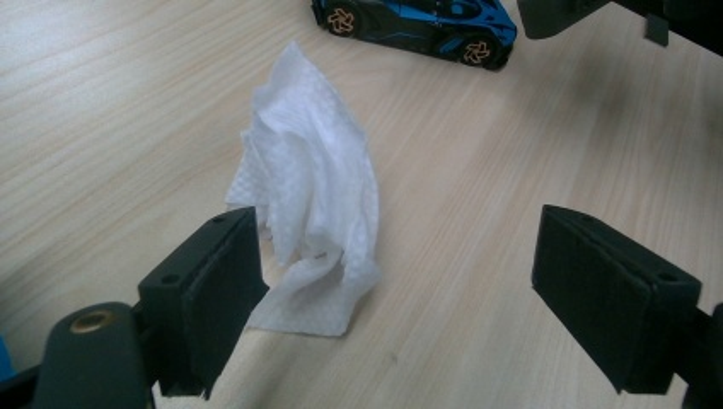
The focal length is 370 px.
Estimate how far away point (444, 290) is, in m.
0.164
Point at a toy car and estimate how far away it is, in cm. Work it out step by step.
Pixel: (457, 29)
Endpoints: (335, 34), (515, 34)
Apparent size = 515 - 335 = 180 px
Real size ≈ 12.1 cm
Depth = focal length × real size / apparent size = 370 × 12.1 / 180 = 24.9 cm
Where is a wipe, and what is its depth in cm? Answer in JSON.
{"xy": [304, 179], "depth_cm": 12.5}
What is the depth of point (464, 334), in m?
0.156
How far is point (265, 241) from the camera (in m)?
0.160
